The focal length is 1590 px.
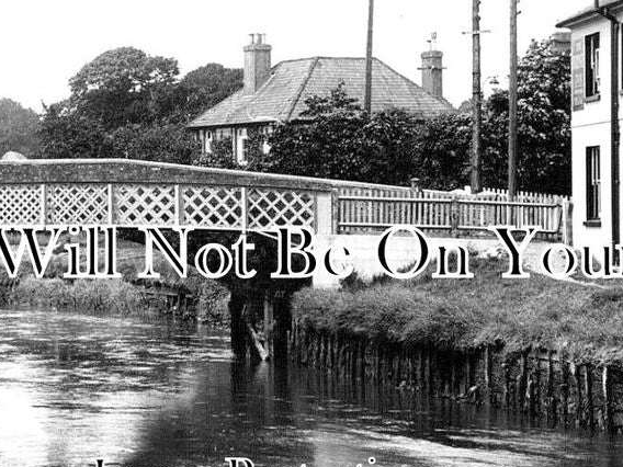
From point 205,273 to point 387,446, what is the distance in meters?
15.3

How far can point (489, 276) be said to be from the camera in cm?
3781

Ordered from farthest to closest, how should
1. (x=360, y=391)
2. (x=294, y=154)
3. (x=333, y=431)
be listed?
(x=294, y=154) → (x=360, y=391) → (x=333, y=431)

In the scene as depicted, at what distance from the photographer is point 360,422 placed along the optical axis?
2923 centimetres

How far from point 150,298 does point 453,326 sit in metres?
28.4

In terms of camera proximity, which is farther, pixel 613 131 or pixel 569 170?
pixel 569 170

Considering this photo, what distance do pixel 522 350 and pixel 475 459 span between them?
20.0ft

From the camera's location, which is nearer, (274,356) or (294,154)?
(274,356)

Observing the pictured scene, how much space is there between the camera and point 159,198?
38730 mm

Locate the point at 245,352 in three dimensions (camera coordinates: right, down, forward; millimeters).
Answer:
(-1824, 3271, 43639)

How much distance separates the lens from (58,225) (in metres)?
37.5

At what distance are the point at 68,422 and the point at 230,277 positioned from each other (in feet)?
48.7

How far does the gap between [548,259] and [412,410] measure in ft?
29.1

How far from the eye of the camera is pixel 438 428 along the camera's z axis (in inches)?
1106

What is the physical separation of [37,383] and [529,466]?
15072mm

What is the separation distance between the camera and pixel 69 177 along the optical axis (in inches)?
1487

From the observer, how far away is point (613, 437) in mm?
26164

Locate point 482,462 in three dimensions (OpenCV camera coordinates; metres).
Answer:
(2.59, 3.47, 24.14)

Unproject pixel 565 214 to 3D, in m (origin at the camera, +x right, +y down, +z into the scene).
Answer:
(6.30, -0.47, 39.73)

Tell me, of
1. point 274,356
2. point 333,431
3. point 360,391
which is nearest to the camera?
point 333,431

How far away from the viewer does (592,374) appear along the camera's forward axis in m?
27.7

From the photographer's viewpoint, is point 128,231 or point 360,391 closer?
point 360,391

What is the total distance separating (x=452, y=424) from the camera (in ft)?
93.4
